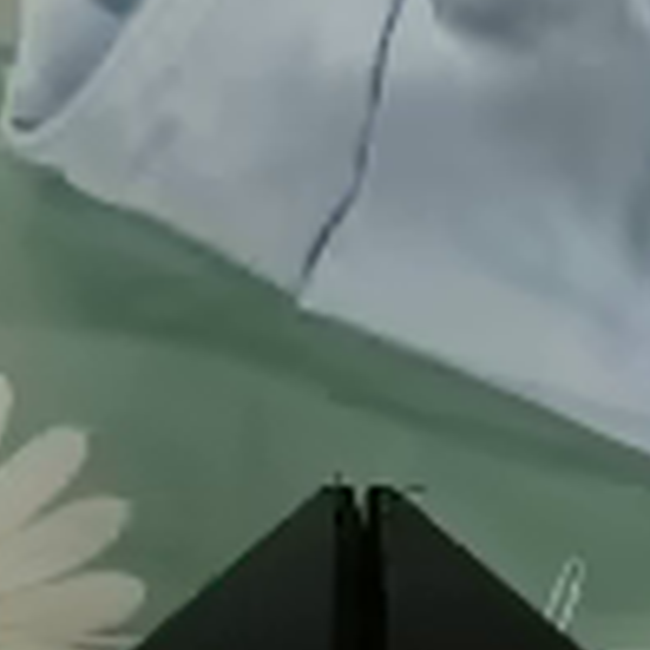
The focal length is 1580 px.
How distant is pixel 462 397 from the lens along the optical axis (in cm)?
41.1

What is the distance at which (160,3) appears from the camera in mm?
371

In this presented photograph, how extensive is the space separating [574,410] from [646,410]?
0.081ft

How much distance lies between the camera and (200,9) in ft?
1.236

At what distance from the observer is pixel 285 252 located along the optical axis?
0.388 meters

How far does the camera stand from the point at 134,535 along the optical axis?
0.361 meters

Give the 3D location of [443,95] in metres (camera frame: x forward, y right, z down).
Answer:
(0.413, 0.031, -0.060)

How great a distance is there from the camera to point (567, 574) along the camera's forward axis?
424 millimetres

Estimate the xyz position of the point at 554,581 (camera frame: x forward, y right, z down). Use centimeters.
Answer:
(42.1, 6.1, 6.9)

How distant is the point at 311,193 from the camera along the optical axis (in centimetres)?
39.3

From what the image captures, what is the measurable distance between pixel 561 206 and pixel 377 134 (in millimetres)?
62

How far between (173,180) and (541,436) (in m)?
0.124

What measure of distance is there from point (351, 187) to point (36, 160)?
0.083 m

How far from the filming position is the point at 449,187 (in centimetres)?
41.3

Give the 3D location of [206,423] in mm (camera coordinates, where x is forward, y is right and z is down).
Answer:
(373, -28, 23)

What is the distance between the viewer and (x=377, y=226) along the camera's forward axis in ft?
1.315

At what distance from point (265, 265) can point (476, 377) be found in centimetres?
6.8
